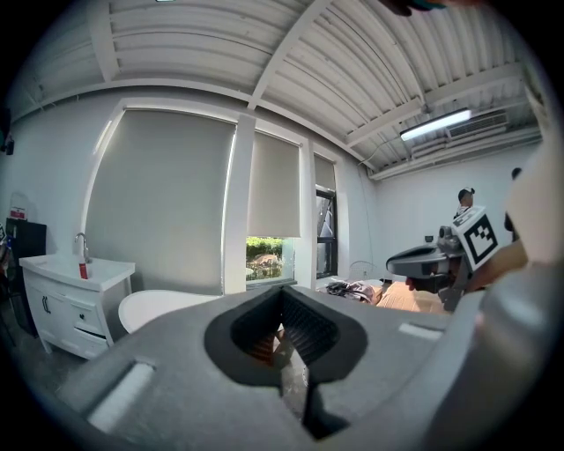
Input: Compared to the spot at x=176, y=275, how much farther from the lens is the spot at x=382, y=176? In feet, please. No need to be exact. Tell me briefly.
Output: Close to 5 ft.
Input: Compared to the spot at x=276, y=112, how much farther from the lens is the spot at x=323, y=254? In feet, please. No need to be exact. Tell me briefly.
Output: Close to 3 ft.
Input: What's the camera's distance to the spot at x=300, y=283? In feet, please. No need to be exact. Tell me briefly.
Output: 6 ft or so.
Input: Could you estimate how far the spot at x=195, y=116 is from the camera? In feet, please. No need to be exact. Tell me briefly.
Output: Its depth is about 4 ft.
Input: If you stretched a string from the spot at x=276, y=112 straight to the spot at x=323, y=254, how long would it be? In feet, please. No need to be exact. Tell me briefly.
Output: Around 8 ft.
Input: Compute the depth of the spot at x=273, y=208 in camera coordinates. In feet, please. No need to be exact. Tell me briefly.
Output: 5 ft, roughly.
